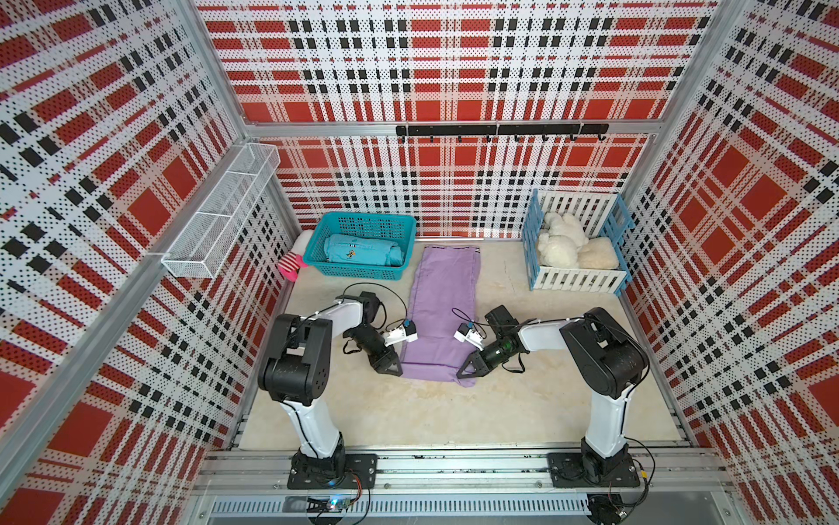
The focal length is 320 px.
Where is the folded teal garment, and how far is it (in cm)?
(337, 248), 110.6 cm
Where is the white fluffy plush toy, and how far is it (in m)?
(559, 247), 0.981 m
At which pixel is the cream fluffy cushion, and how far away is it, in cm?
(599, 254), 106.8 cm
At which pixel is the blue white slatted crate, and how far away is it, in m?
(572, 239), 1.040 m
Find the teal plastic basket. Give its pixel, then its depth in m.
(341, 247), 1.102 m
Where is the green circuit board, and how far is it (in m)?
(338, 504), 0.702 m
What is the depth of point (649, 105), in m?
0.886
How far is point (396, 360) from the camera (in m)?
0.833
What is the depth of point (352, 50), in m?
0.778
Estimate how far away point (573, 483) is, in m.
0.728
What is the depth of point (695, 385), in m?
0.839
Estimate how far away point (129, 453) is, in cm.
59.0
